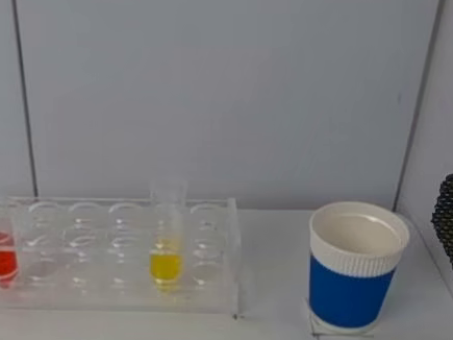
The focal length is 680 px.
Question: How wide is the blue-and-white cup at (357, 231) where the fingers would close on it?
A. 6.3 cm B. 11.1 cm C. 19.7 cm
Answer: A. 6.3 cm

Question: Compute the depth of the blue-and-white cup at (357, 231) in camera coordinates.
A. 36.7 cm B. 83.2 cm C. 24.4 cm D. 55.3 cm
Answer: D. 55.3 cm

Question: Can you estimate how long the blue-and-white cup at (357, 231) is?
A. 10.7 cm B. 6.9 cm C. 16.6 cm
Answer: A. 10.7 cm

